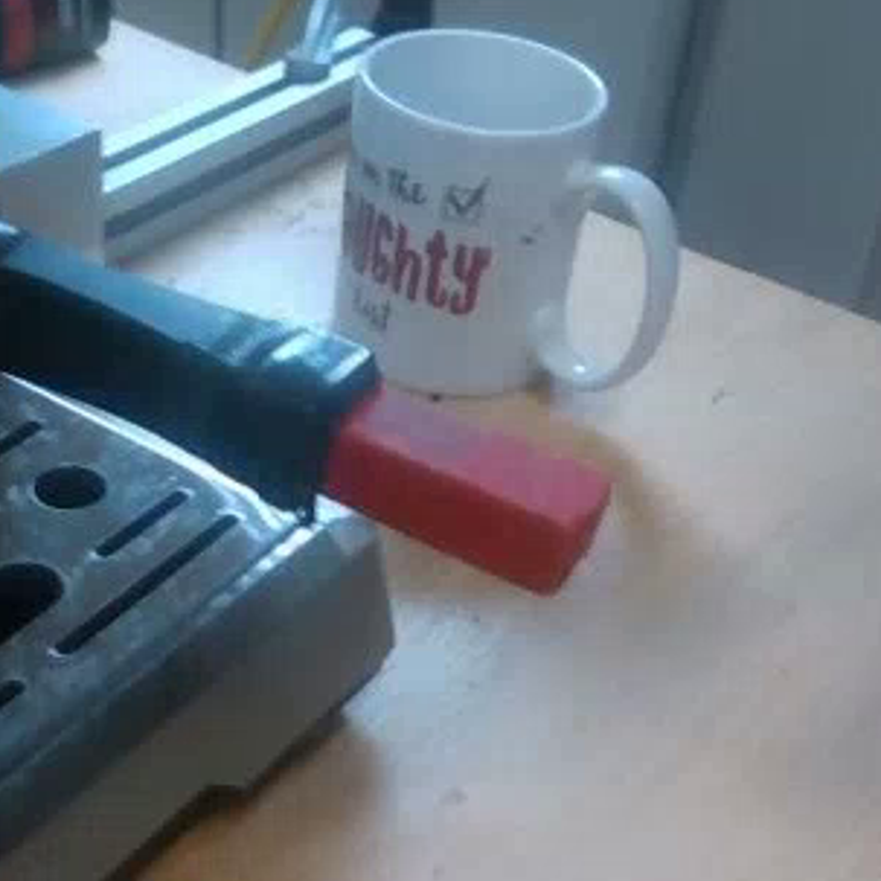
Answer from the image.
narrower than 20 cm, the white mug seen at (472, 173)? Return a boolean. True
